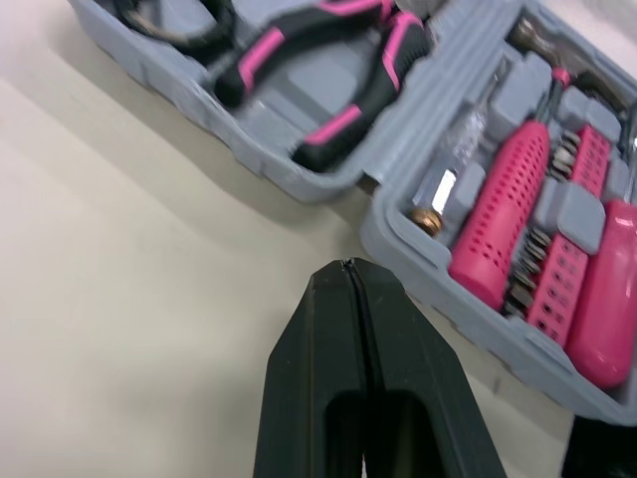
### Depth reading at pixel (x=24, y=231)? (Unit: cm) Number only.
10.9

### Let me know the depth of the pliers near (x=376, y=98). (Unit: cm) Number only.
14.5

### Compare the depth of pixel (x=100, y=254) and the grey tool case near (x=403, y=115); which is closer to the camera?
pixel (x=100, y=254)

### Please identify which of pixel (x=281, y=30) and pixel (x=619, y=229) is nearest the camera.
pixel (x=281, y=30)

### distance from camera to pixel (x=472, y=234)? (Unit: cm) Number only.
13.8

